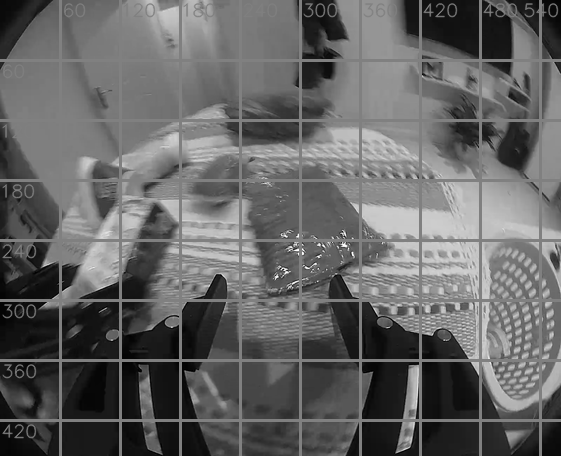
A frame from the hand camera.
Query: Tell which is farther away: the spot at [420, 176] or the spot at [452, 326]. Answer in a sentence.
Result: The spot at [420, 176] is further.
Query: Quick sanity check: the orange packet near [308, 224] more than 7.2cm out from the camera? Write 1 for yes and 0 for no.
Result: 1
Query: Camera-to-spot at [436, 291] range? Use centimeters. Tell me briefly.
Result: 11.3cm from the camera.
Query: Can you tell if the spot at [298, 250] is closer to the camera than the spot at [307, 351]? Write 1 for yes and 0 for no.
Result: 0
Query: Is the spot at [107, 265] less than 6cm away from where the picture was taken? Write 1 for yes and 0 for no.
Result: 0
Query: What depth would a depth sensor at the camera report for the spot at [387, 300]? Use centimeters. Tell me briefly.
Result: About 11.8cm.
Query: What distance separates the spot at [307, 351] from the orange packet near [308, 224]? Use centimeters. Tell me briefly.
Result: 8.3cm
